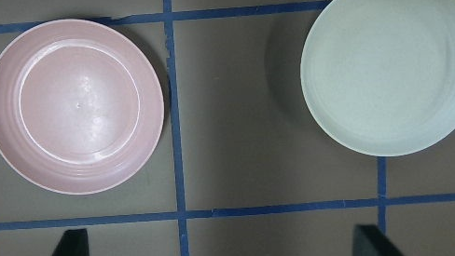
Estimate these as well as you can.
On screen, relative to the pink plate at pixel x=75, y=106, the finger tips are lower.
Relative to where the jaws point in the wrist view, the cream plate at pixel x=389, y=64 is 0.04 m up.
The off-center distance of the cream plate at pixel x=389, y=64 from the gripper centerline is 0.22 m right.
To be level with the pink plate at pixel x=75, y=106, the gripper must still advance 0.35 m.
